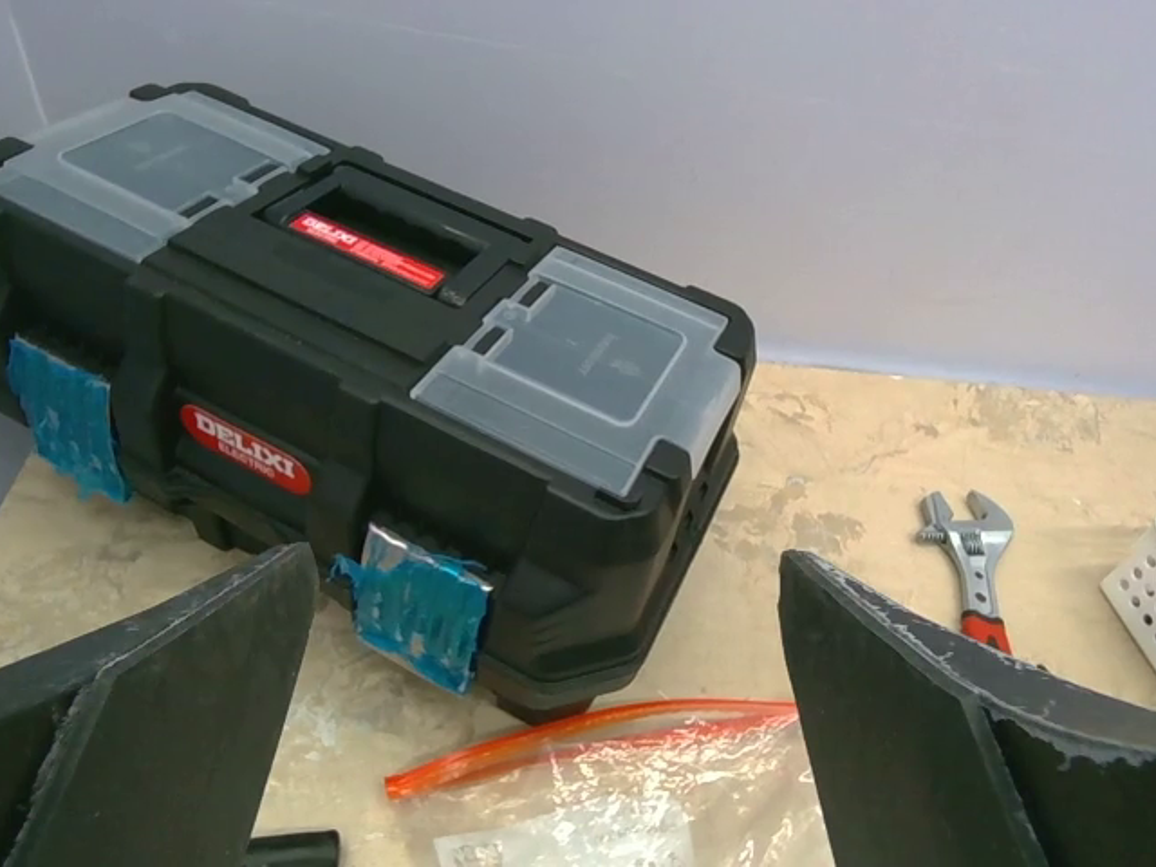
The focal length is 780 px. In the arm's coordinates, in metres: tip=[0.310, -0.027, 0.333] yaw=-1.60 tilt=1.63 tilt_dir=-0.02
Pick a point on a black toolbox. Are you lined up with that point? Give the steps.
Black toolbox: pixel (349, 344)
Where the gripper would land if it went straight down: below the image
Offset right in the image ≈ -0.080 m
Offset up in the image ≈ 0.189 m
Image right, in the arm's axes = (cos(yaw), sin(yaw)) = (cos(-1.60), sin(-1.60)) = (-0.029, -1.000)
Image up, in the arm's axes = (-sin(yaw), cos(yaw)) = (1.000, -0.029)
Move = offset right * image right + offset up * image up = -0.080 * (-0.029, -1.000) + 0.189 * (1.000, -0.029) = (0.191, 0.075) m
Target = tip + move = (0.310, -0.027) + (0.191, 0.075) = (0.501, 0.048) m
Length of the move = sqrt(0.191^2 + 0.075^2) = 0.205 m
Lined up (within 0.02 m)? 0.205 >= 0.02, so no
